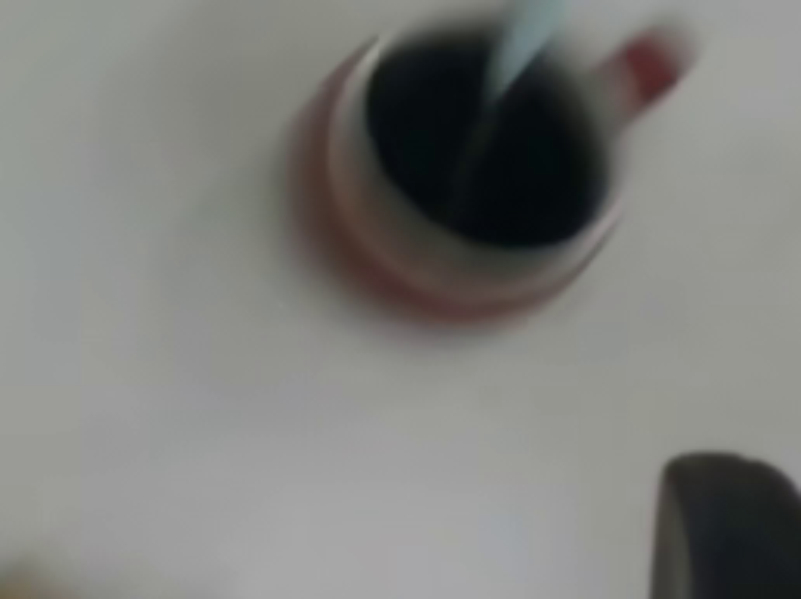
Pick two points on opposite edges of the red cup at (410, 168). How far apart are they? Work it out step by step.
True span ≈ 9.1 cm
Opposite edges: (295, 164), (618, 176)
Span in the image = √((618 - 295)² + (176 - 164)²) = 323 px
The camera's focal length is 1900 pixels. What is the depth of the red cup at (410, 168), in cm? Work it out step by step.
Distance from the camera = focal length × true span / span in the image = 1900 × 9.1 / 323 = 53.5 cm
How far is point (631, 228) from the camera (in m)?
0.61
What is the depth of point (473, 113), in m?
0.51
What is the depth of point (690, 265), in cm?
60.4
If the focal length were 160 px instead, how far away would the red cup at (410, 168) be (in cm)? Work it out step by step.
Distance from the camera = focal length × true span / span in the image = 160 × 9.1 / 323 = 4.5 cm
